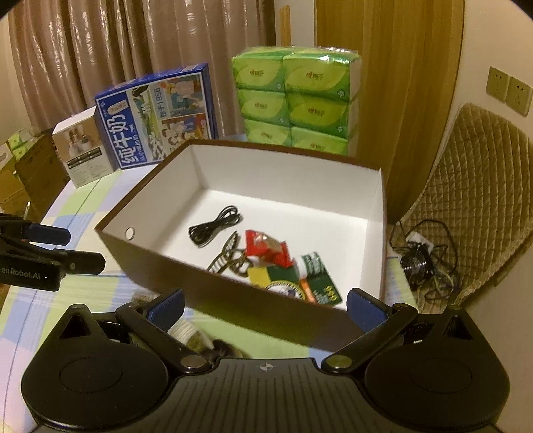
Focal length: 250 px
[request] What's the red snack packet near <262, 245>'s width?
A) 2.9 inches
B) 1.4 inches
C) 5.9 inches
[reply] B
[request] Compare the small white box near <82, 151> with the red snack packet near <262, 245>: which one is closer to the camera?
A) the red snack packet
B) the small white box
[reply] A
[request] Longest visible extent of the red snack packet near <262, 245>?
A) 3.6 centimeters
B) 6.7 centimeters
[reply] B
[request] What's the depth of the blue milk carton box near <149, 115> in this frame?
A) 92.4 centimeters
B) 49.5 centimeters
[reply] B
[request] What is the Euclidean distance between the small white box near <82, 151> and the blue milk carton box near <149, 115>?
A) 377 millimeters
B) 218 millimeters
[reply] B
